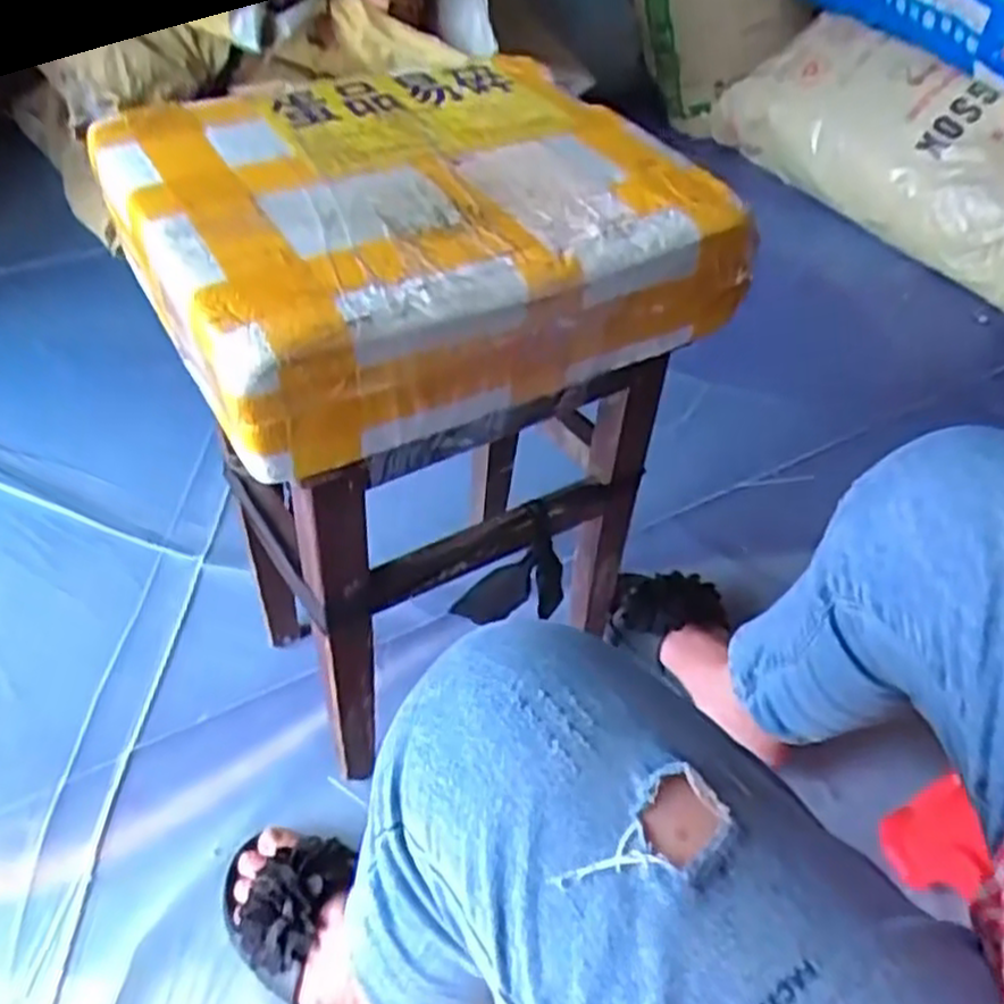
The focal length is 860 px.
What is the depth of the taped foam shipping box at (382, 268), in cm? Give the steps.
Edges: (194, 382), (739, 195)
True size ≈ 40.1 cm
Size in the image = √((739 - 194)² + (382 - 195)²) = 576 px
Depth = focal length · true size / size in the image = 860 · 40.1 / 576 = 59.9 cm
